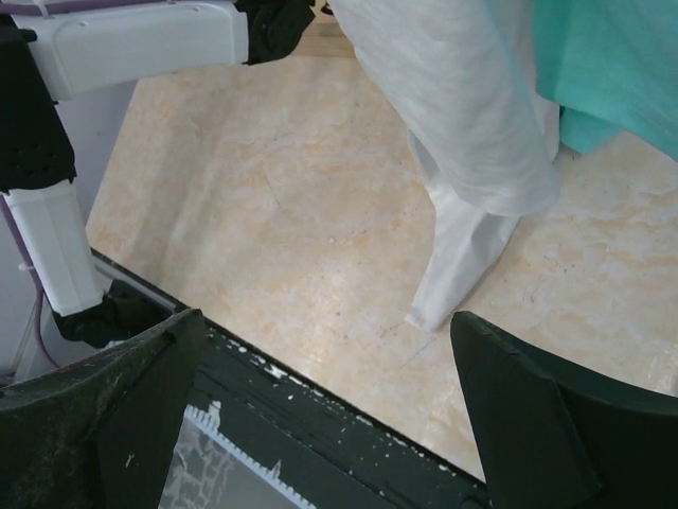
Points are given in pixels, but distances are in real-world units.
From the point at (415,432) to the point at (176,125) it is 59.2 cm.
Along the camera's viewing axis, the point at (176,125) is 68.8 cm out.
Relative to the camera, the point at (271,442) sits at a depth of 50.7 cm.
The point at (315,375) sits 49.8 cm from the camera.
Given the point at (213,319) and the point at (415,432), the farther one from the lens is the point at (213,319).
